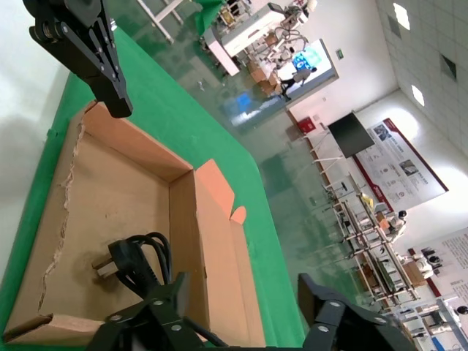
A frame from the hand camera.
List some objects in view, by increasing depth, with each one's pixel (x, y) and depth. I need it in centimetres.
open cardboard box: [112, 181], 37.0 cm
white machine: [269, 17], 456.4 cm
metal frame rack: [368, 244], 513.5 cm
white poster board: [398, 175], 583.5 cm
black monitor: [352, 137], 634.1 cm
red box: [306, 125], 694.1 cm

